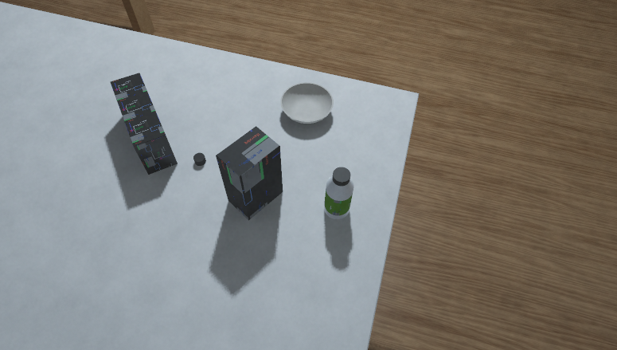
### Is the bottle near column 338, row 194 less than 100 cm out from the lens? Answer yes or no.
yes

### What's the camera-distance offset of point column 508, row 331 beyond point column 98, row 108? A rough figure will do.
46 cm

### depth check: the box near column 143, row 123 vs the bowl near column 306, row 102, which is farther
the bowl

